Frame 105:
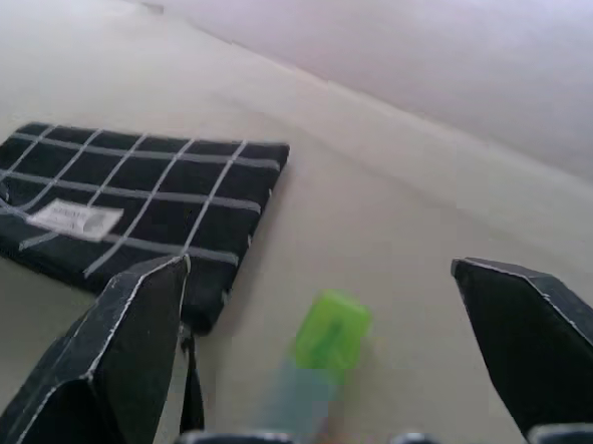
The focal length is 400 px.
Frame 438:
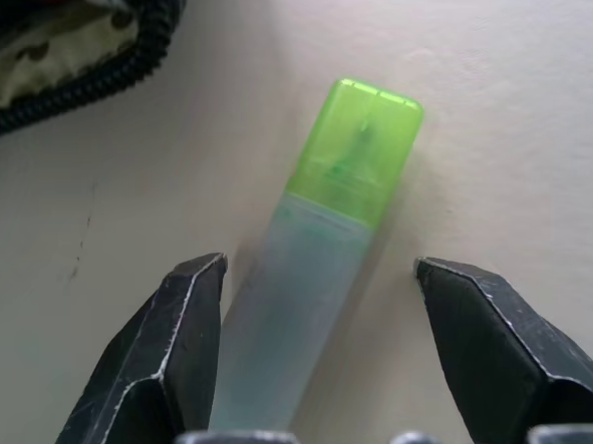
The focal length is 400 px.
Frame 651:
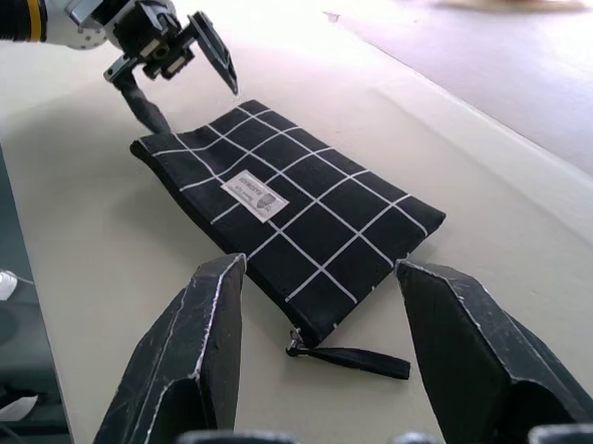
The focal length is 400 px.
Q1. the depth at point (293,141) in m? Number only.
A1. 0.312

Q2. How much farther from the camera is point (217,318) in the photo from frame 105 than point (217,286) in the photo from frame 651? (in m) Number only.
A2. 0.103

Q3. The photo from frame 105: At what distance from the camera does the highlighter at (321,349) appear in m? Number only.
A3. 0.162

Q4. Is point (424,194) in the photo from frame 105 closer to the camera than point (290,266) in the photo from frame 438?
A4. No

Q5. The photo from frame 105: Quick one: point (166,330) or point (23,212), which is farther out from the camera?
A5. point (23,212)

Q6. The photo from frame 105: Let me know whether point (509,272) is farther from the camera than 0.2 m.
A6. No

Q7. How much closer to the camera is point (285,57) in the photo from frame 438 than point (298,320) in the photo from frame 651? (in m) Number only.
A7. 0.099

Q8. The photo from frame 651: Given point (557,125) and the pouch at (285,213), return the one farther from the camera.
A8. point (557,125)

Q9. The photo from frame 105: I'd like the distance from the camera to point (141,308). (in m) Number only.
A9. 0.072

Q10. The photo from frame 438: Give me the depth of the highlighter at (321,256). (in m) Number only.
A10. 0.099

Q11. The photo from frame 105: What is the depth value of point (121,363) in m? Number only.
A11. 0.062

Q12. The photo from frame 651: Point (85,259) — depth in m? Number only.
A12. 0.274

